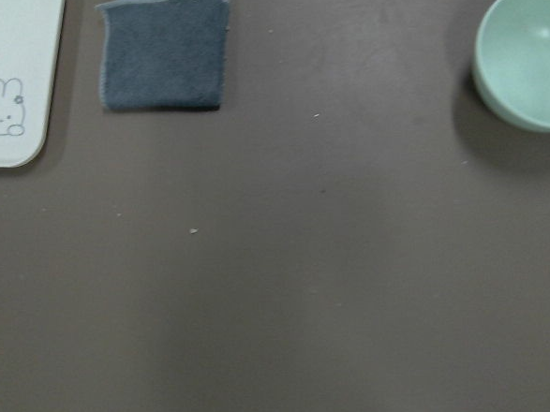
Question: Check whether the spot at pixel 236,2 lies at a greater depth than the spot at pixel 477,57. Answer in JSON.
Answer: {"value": true}

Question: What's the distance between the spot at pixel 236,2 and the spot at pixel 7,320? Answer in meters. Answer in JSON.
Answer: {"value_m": 0.394}

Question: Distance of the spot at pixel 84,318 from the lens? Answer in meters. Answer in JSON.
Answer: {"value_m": 0.416}

